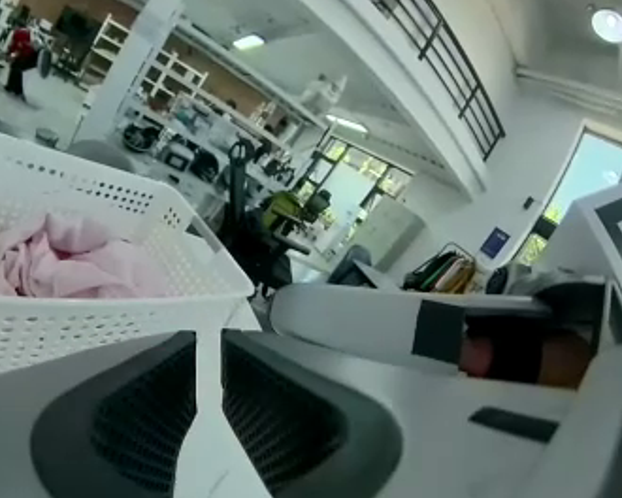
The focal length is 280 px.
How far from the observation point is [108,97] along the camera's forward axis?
5.715 feet

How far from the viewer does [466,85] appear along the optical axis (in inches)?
156.50

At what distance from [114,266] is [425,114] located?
4.092 m

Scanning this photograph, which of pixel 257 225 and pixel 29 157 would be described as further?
pixel 257 225

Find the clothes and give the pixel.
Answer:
(51, 261)

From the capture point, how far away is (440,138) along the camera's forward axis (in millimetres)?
3948

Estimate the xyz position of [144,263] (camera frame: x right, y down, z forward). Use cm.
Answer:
(-22.5, 2.7, 35.1)

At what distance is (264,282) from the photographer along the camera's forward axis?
1.874 meters

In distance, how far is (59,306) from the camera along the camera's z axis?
5.96 inches

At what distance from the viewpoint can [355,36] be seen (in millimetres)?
2559

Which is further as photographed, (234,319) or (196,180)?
(196,180)

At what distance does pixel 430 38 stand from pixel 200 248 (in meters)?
4.232

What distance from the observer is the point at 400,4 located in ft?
9.115

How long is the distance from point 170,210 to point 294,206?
212.6 cm

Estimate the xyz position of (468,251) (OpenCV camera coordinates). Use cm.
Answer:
(259.2, 11.2, 484.4)

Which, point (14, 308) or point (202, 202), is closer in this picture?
point (14, 308)

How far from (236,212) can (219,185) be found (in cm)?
147.5

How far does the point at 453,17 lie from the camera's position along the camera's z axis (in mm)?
3388

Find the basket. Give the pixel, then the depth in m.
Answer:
(61, 315), 0.160 m
